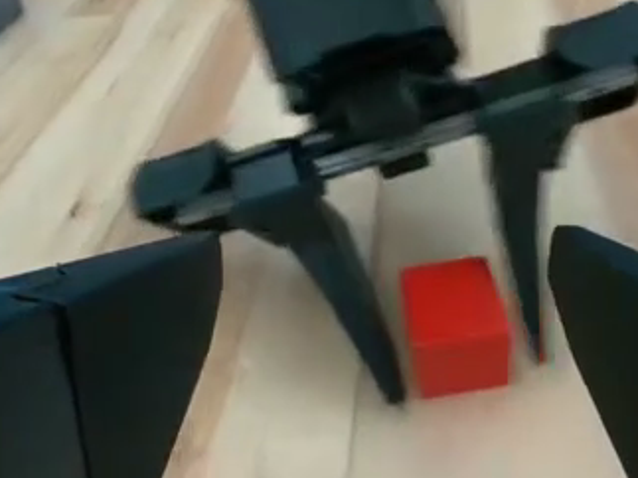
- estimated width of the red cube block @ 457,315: 1.2 inches
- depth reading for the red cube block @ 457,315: 7.9 inches
